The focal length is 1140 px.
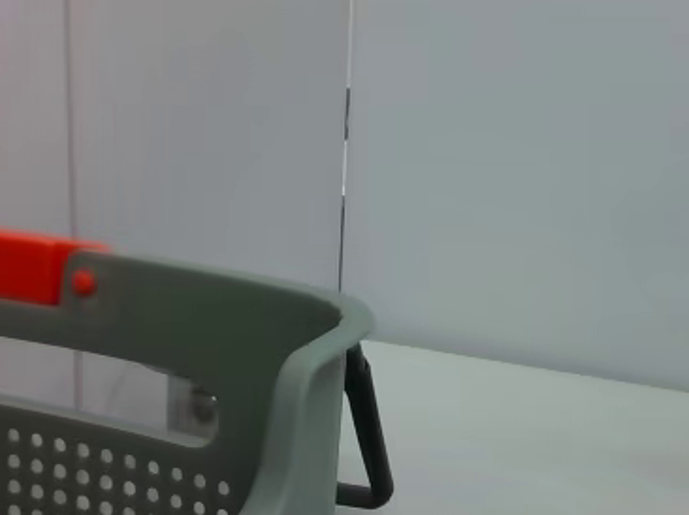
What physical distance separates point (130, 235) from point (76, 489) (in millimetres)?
272

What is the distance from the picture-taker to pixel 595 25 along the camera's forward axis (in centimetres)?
87.2

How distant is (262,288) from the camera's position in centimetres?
37.4

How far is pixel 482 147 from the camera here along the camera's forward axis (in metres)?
0.921

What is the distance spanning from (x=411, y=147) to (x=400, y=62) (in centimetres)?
6.8

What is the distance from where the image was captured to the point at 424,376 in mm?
887

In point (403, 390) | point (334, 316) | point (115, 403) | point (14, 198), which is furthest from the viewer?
point (403, 390)

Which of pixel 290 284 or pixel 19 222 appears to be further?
pixel 19 222

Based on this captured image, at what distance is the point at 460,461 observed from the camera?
72.2 centimetres

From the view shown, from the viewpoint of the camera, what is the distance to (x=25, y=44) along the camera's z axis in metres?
0.573

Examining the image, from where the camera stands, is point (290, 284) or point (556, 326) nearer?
point (290, 284)

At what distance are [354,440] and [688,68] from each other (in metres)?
0.378

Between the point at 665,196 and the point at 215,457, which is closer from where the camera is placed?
the point at 215,457

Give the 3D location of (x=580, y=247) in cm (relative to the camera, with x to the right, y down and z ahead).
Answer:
(18.8, -0.9, 90.6)

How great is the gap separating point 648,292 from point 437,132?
0.212 m

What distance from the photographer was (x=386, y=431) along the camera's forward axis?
77.1 cm

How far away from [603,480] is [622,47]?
1.129 ft

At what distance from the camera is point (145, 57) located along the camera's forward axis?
26.51 inches

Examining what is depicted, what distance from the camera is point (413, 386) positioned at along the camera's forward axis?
0.865 m

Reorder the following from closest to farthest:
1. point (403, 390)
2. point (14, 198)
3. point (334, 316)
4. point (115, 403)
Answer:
point (334, 316), point (14, 198), point (115, 403), point (403, 390)

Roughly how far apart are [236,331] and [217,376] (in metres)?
0.019

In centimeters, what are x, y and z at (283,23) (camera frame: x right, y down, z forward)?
(-4.3, -16.7, 83.8)

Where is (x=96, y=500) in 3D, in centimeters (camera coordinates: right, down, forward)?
(-9.0, 8.9, 42.1)
